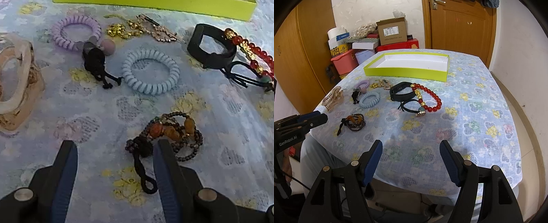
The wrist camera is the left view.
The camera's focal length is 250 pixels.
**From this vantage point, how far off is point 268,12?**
36.5 centimetres

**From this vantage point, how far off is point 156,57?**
23.9 centimetres

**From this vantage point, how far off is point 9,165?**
15.7 centimetres

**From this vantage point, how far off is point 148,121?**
20.1 centimetres

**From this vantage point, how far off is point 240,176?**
18.4 centimetres

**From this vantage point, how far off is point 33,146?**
17.0 centimetres

